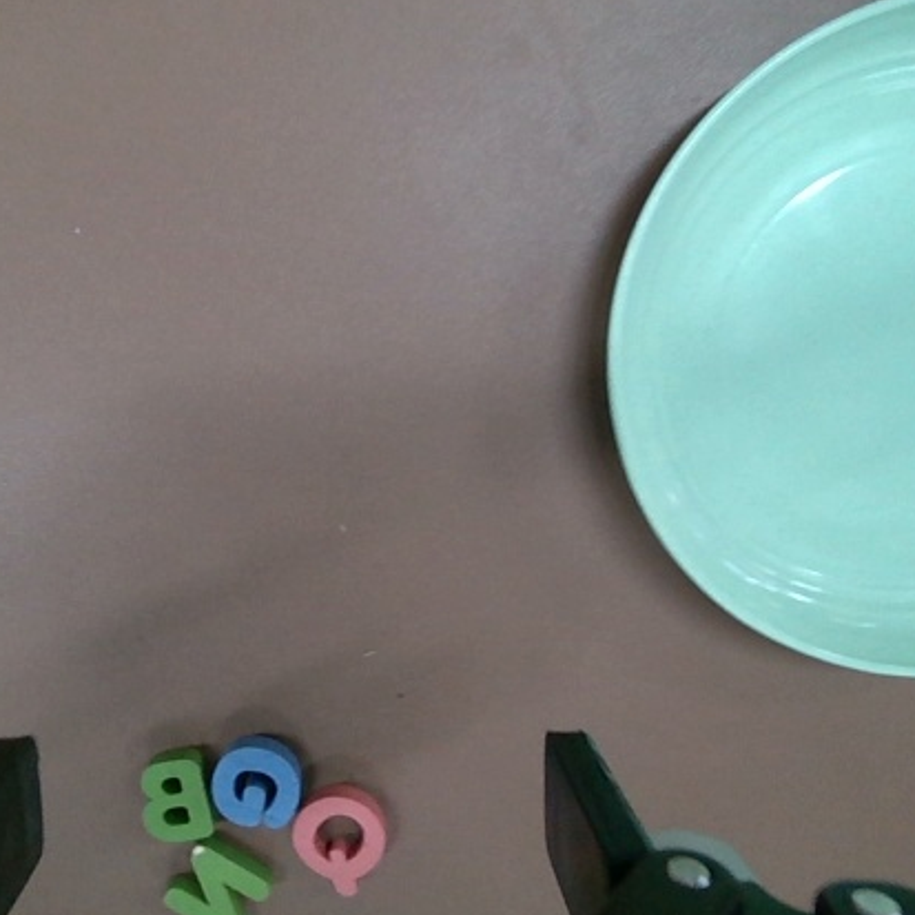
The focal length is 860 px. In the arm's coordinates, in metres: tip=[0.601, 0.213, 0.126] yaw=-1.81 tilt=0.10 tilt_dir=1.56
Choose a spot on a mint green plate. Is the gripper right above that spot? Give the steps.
Mint green plate: pixel (834, 317)
Where the gripper would land: (350, 559)
Gap right in the picture ~ 0.154 m
Gap up in the picture ~ 0.080 m
Picture right, in the arm's axes = (cos(yaw), sin(yaw)) = (cos(-1.81), sin(-1.81)) = (-0.237, -0.972)
Picture up, in the arm's axes = (-sin(yaw), cos(yaw)) = (0.972, -0.237)
Move = gap right * picture right + gap up * picture up = 0.154 * (-0.237, -0.972) + 0.080 * (0.972, -0.237) = (0.041, -0.169) m
Target = tip + move = (0.601, 0.213) + (0.041, -0.169) = (0.642, 0.044) m
Length of the move = sqrt(0.041**2 + (-0.169)**2) = 0.174 m
Lined up (within 0.02 m)? 0.174 >= 0.02, so no
